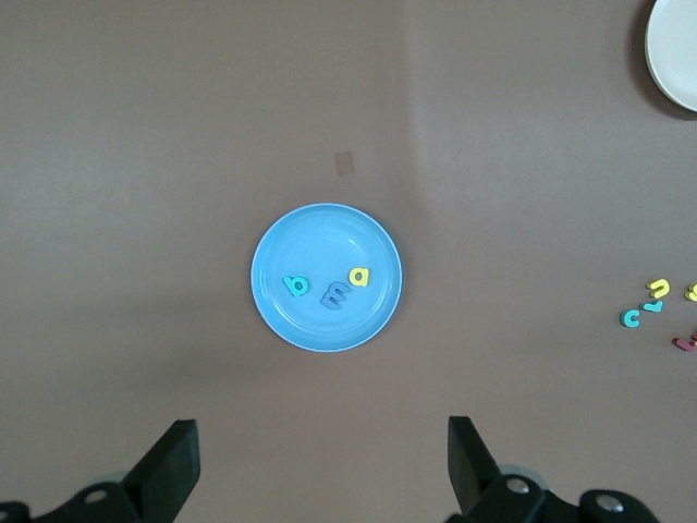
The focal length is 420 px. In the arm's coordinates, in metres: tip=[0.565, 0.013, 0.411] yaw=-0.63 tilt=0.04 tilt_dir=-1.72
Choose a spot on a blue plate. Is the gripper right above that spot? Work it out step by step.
Blue plate: pixel (325, 264)
Where the gripper would land: (339, 275)
Offset right in the picture ~ -0.019 m
Offset up in the picture ~ 0.016 m
Picture right, in the arm's axes = (cos(yaw), sin(yaw)) = (cos(-0.63), sin(-0.63)) = (0.808, -0.589)
Picture up, in the arm's axes = (-sin(yaw), cos(yaw)) = (0.589, 0.808)
Move = offset right * picture right + offset up * picture up = -0.019 * (0.808, -0.589) + 0.016 * (0.589, 0.808) = (-0.006, 0.024) m
Target = tip + move = (0.565, 0.013) + (-0.006, 0.024) = (0.559, 0.037) m
Length of the move = sqrt((-0.006)**2 + 0.024**2) = 0.025 m
Lined up (within 0.02 m)? 0.025 >= 0.02, so no
